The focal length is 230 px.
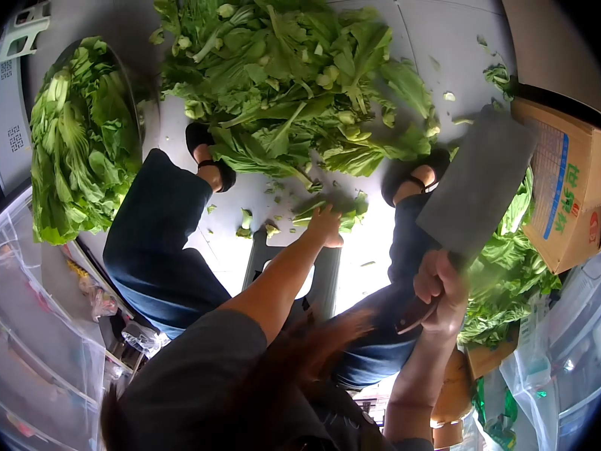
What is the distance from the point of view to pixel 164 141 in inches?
23.64

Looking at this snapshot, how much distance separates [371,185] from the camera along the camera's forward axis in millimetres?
626

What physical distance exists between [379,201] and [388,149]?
6.93 inches

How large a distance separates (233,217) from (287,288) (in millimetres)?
445

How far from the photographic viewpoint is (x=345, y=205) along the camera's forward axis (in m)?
0.685

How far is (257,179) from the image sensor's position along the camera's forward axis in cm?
66.6

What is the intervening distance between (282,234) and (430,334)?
580mm

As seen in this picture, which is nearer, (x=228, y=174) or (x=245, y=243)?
(x=228, y=174)

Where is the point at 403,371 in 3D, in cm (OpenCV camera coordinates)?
(17.1, 23.5, 29.2)

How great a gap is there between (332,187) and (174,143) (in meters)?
0.490

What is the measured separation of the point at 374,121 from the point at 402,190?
18.9cm

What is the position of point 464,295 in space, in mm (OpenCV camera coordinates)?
(191, 79, 207)

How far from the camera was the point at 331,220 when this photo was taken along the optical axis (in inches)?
22.20

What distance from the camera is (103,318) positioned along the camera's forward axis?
4.092ft

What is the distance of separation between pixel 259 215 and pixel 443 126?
60.8 cm

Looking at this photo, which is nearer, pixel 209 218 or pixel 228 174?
pixel 228 174

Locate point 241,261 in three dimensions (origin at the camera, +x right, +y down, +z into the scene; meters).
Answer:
(-0.218, 0.132, 0.832)

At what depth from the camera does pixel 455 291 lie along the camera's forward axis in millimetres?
208

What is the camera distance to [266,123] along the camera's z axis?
52.3cm

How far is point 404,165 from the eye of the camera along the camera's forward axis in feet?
1.775
